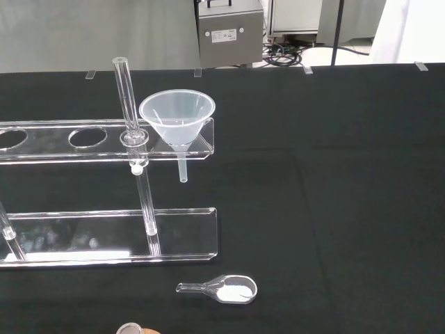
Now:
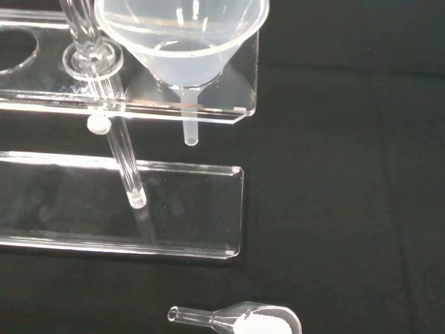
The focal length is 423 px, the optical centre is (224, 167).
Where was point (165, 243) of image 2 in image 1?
[171, 253]
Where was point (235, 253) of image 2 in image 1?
[214, 254]
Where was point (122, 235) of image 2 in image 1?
[143, 251]
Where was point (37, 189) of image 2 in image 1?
[87, 231]
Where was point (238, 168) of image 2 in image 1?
[213, 208]
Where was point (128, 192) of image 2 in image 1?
[146, 222]
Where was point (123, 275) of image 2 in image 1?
[146, 272]
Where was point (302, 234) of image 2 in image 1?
[256, 241]
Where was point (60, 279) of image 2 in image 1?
[106, 278]
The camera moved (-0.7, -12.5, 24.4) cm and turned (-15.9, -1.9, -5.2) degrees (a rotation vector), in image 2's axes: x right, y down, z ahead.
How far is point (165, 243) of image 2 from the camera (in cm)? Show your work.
In image 1: (171, 253)
Lens distortion: small
With the camera's turn undone = (171, 253) rotated by (15.9, 1.9, 5.2) degrees = (184, 130)
Disparity in y = 130 - 243 = -113 px
Pixels from centre = 130 - 167 = -37 px
Depth = (focal length × move down - pixels from centre × move ahead) / disparity = (423 × (-12.5) - (-37) × 24.4) / (-113) = (-5287.5 - (-902.8)) / (-113) = -4384.7 / (-113) = 38.8 cm
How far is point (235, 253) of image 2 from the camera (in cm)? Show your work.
In image 1: (214, 254)
Lens distortion: small
With the camera's turn undone = (214, 254) rotated by (15.9, 1.9, 5.2) degrees = (226, 135)
Disparity in y = 135 - 253 = -118 px
Pixels from centre = 135 - 167 = -32 px
Depth = (focal length × move down - pixels from centre × move ahead) / disparity = (423 × (-12.5) - (-32) × 24.4) / (-118) = (-5287.5 - (-780.8)) / (-118) = -4506.7 / (-118) = 38.2 cm
